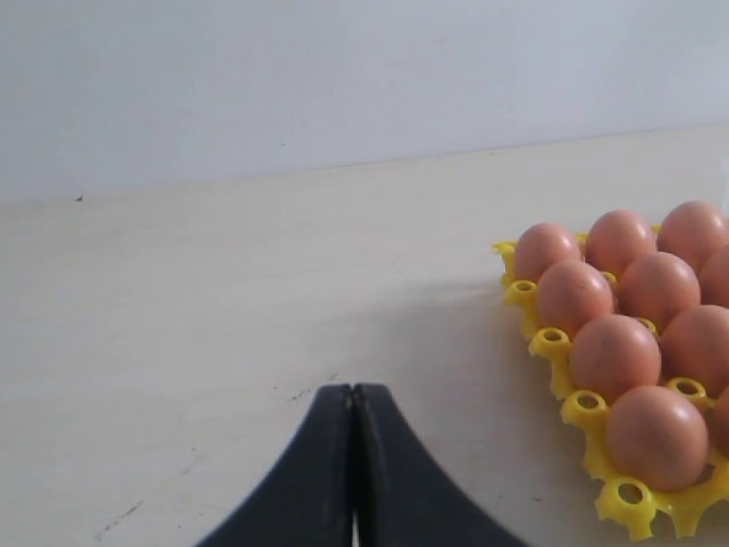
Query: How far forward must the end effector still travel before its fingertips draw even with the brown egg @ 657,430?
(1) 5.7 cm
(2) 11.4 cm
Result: 2
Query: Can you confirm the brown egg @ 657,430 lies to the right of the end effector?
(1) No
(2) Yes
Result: 2
